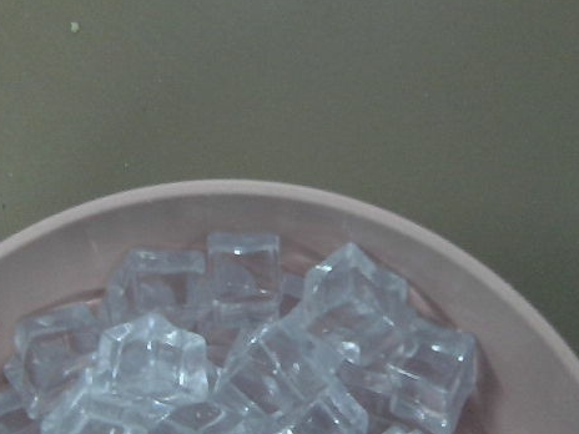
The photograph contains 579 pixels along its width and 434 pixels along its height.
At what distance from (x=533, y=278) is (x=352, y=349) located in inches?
4.02

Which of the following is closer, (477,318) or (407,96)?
(477,318)

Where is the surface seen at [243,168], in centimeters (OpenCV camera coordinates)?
(-1.8, -1.9, 23.7)

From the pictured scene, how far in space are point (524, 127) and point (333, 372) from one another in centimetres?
13.7

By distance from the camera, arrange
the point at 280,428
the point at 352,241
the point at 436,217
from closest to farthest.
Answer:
the point at 280,428
the point at 352,241
the point at 436,217

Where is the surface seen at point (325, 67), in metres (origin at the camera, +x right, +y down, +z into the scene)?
(0.015, -0.062, 0.242)

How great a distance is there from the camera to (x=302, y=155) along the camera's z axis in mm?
237

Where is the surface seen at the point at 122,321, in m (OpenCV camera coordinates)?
(-0.047, 0.030, 0.166)

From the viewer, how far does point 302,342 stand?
0.538ft

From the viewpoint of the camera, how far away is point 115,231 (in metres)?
0.18

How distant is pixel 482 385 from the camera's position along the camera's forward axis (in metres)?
0.19

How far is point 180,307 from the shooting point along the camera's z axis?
16.6cm

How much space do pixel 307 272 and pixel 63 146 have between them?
0.421ft

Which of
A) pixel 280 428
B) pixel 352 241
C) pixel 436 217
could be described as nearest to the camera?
pixel 280 428

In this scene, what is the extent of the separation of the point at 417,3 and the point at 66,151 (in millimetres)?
157

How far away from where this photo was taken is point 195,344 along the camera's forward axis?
0.16m

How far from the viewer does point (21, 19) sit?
0.812 feet

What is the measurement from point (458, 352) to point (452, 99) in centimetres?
11.4

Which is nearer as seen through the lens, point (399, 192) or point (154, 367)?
point (154, 367)

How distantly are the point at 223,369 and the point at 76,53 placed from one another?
0.15 meters

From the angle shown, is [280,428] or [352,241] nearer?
[280,428]

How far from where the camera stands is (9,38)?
0.809ft

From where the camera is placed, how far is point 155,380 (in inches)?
6.28
